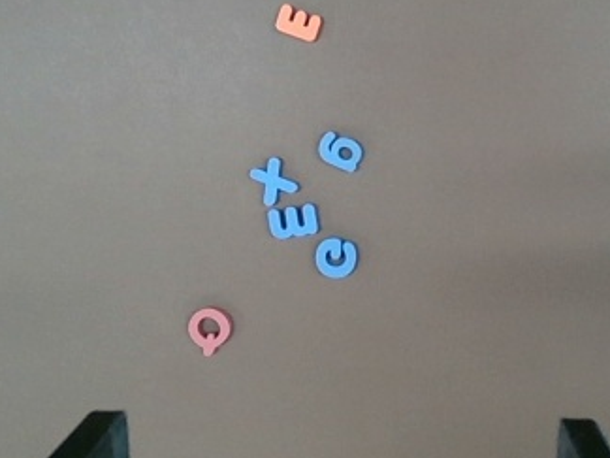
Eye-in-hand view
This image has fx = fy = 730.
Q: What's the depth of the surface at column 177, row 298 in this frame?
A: 60.7cm
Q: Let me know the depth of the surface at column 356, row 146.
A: 56.3cm
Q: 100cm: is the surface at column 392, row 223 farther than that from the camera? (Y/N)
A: N
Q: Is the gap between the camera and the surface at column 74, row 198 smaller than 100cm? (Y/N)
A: Y
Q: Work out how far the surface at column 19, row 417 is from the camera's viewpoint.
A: 64.1cm
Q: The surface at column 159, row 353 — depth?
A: 61.6cm
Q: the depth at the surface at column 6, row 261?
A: 61.9cm
